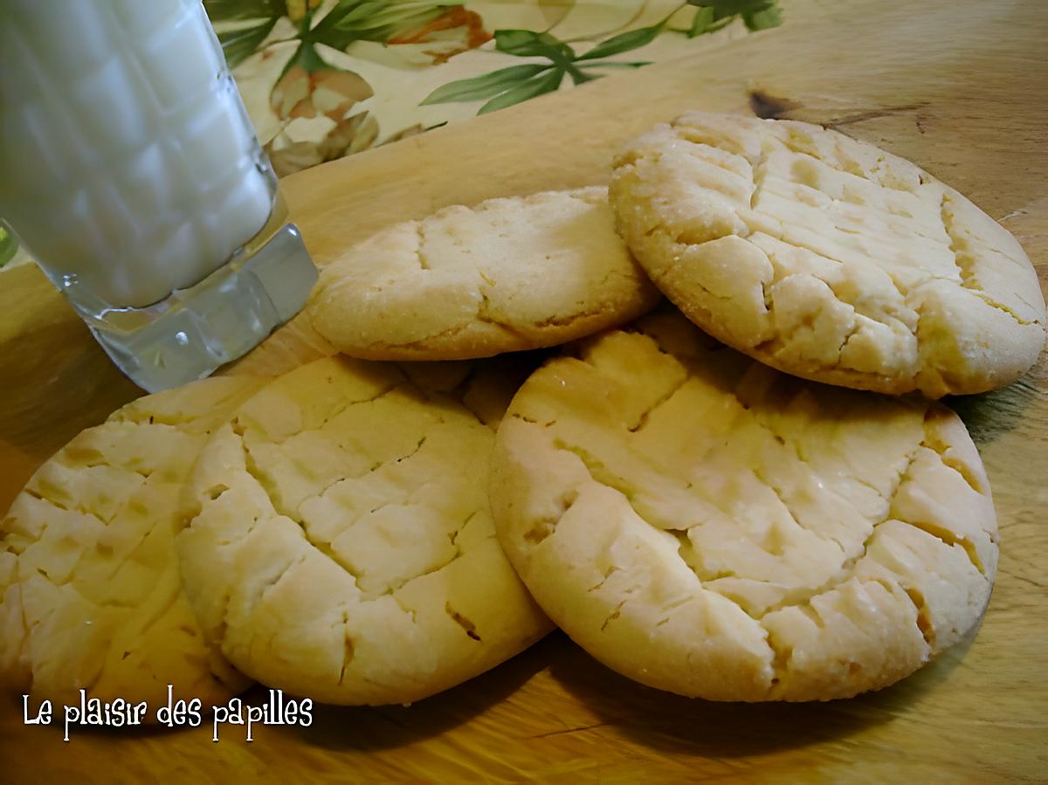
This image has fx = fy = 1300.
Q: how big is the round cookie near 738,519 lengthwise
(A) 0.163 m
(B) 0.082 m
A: (B) 0.082 m
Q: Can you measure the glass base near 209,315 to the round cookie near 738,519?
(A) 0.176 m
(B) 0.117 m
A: (B) 0.117 m
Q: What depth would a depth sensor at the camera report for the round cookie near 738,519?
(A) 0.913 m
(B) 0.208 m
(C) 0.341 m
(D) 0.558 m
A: (B) 0.208 m
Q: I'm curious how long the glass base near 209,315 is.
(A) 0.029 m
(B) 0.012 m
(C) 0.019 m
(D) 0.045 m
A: (D) 0.045 m
